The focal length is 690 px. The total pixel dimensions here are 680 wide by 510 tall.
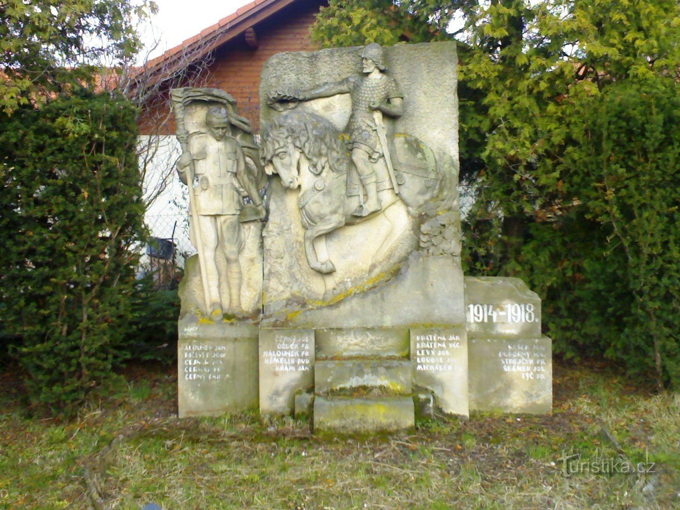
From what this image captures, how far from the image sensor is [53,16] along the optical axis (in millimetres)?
6011

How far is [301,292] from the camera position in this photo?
6.22m

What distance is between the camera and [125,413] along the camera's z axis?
6299mm

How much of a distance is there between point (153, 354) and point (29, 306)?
199 cm

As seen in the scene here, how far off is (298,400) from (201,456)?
38.4 inches

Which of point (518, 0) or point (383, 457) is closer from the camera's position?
point (383, 457)

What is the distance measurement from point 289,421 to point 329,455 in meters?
0.74

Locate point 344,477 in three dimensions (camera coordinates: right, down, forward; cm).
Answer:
(3, 150, 473)

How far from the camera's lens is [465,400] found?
5.98 metres

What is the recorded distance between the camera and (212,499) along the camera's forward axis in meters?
4.45

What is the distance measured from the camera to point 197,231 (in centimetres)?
631

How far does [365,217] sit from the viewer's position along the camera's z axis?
618cm

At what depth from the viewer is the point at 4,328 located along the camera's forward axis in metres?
6.82

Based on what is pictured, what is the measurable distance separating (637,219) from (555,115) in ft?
5.49

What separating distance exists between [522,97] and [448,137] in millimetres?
1528

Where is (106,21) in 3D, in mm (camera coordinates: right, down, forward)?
(-2369, -2361, 6922)

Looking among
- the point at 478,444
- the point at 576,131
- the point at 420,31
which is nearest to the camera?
the point at 478,444

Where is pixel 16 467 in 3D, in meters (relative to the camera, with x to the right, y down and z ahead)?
(-2.41, 1.58, 5.17)

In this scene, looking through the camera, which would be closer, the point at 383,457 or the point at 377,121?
the point at 383,457

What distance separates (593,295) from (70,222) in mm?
5092

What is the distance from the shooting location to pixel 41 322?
5978 mm

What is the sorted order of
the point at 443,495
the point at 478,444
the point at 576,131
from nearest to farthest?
the point at 443,495, the point at 478,444, the point at 576,131

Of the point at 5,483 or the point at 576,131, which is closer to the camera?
the point at 5,483
